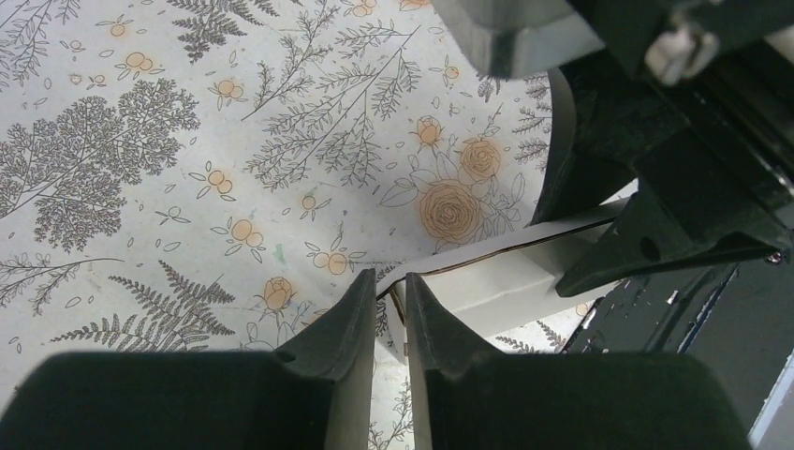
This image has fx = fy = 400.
Prompt: How far left or right should I steer the arm to line up with the white cardboard paper box located at (492, 288)? Measure in mm.
Response: right 41

Prompt: what's the forward distance to the white cardboard paper box located at (492, 288) from the fingertips along the approach axis
Measure in mm. Digits only.
Response: 8

